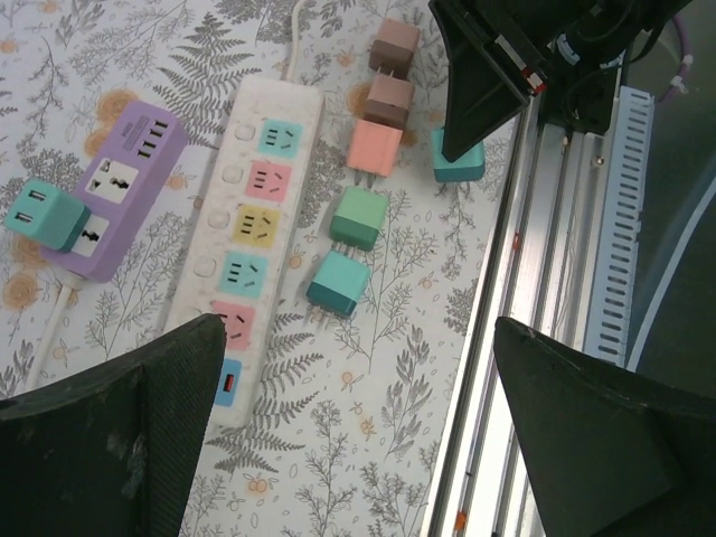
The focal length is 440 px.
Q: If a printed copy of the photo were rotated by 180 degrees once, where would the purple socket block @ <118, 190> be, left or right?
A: right
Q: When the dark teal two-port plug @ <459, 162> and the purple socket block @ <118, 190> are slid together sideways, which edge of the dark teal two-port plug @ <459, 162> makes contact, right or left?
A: left
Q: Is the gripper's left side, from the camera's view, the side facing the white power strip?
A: yes
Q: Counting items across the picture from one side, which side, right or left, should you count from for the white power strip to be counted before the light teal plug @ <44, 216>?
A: right
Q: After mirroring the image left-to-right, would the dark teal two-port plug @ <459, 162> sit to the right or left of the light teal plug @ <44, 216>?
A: left
